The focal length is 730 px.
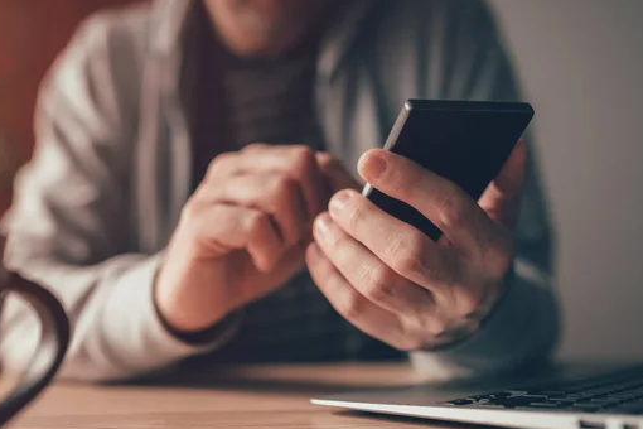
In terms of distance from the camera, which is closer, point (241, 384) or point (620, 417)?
point (620, 417)

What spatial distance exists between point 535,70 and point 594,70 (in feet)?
0.30

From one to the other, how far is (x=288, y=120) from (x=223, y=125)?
0.09 meters

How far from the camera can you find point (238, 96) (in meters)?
1.04

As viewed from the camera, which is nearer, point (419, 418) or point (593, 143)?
point (419, 418)

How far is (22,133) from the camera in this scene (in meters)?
1.19

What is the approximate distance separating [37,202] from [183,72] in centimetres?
26

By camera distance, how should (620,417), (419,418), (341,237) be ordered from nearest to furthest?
(620,417) → (419,418) → (341,237)

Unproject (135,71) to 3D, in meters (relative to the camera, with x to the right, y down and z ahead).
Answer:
(-0.27, -0.21, 1.05)

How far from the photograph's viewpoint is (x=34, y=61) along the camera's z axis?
120 cm

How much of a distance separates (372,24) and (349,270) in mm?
639

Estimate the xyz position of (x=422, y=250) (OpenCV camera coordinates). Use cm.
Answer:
(7, 2, 48)

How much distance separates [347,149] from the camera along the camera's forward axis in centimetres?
100

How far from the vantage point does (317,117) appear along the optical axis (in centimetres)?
104

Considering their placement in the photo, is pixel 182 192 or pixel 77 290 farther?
pixel 182 192

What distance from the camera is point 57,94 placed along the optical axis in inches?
41.2

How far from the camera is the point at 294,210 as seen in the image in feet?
1.88

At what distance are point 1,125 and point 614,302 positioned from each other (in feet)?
3.32

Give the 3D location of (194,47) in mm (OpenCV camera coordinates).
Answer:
(-180, -237, 1039)

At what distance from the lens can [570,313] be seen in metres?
1.17

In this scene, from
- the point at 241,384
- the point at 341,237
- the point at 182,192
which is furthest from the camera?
the point at 182,192

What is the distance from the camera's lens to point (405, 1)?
110cm

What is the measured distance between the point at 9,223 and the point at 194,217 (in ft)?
1.73
